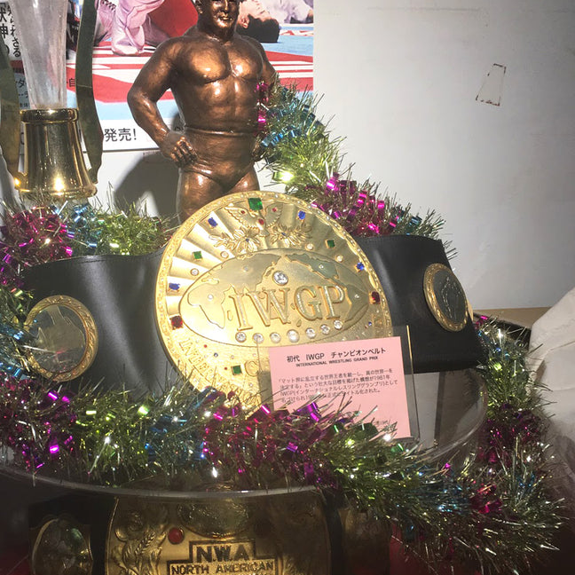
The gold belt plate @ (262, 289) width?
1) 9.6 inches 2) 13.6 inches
1)

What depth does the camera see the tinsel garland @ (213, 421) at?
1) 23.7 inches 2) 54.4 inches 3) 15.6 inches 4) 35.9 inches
4)

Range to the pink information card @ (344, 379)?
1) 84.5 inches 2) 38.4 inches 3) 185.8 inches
2)

